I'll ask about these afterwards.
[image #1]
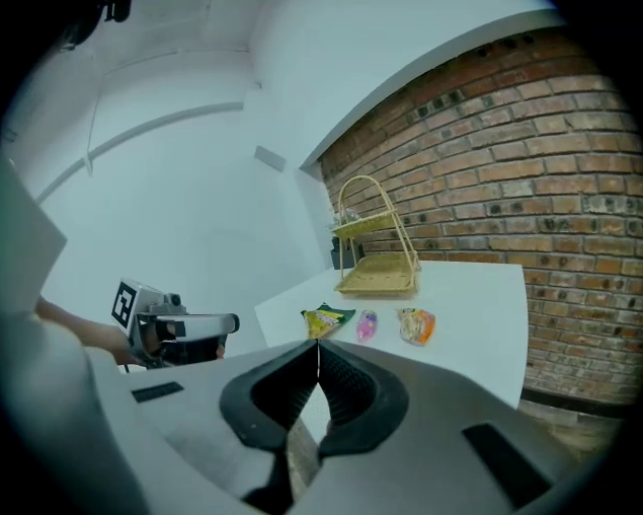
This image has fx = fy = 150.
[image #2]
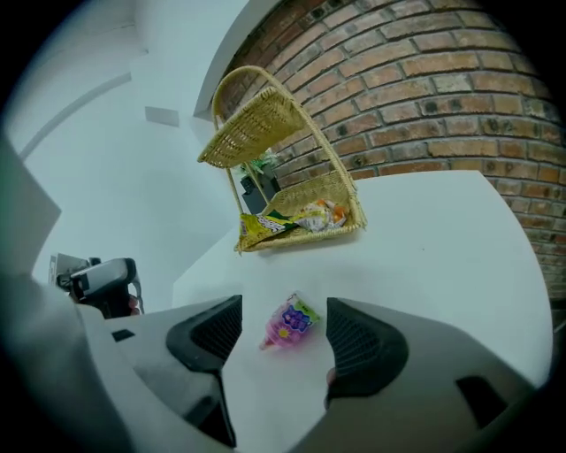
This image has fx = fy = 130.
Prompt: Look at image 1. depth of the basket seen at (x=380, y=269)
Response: Depth: 54.7cm.

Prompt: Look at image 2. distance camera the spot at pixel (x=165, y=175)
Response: It's roughly 56.1cm from the lens.

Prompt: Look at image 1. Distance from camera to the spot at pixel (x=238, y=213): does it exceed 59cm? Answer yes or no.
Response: Yes

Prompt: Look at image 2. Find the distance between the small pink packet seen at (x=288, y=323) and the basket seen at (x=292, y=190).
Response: 35.6cm

